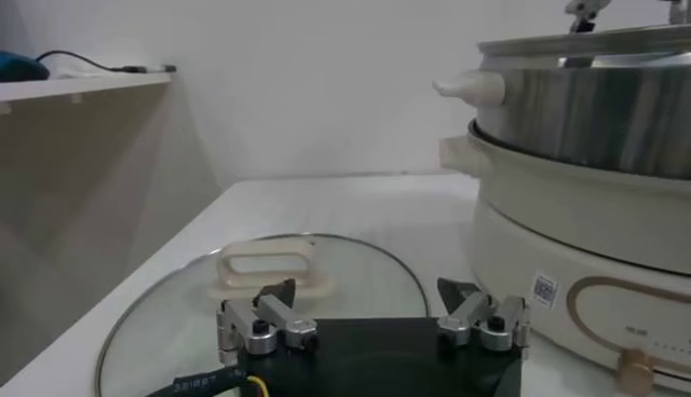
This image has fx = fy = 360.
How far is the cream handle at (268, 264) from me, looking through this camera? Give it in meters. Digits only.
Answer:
0.363
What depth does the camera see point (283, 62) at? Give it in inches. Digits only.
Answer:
24.8
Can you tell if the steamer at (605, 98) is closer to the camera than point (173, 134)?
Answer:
Yes
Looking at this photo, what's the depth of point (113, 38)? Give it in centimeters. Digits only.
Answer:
64.5
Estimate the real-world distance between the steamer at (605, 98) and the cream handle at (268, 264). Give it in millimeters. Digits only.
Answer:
303
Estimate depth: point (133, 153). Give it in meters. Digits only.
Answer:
0.726
